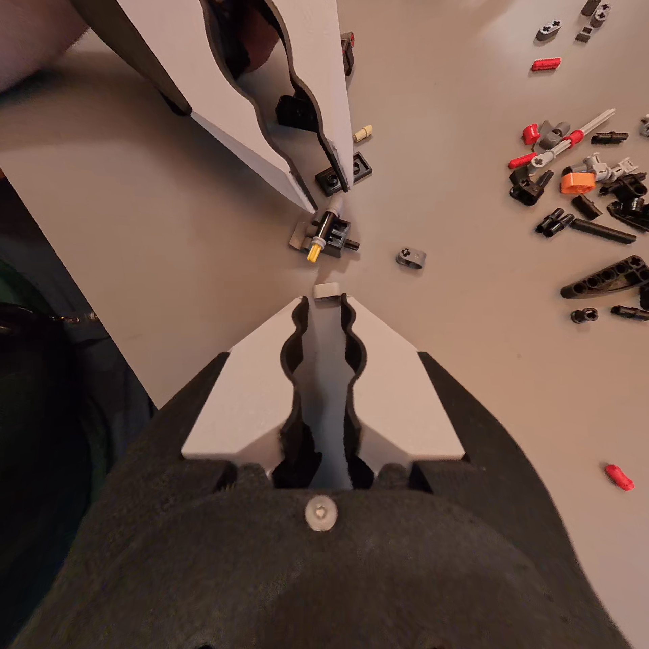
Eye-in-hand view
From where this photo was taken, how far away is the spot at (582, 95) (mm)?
170 millimeters
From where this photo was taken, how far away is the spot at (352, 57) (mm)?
180 millimeters
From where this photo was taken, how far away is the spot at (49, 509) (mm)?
170 millimeters
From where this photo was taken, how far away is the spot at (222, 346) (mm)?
156 millimeters
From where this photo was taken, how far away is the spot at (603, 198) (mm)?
156 millimeters
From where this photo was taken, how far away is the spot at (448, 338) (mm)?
148 millimeters
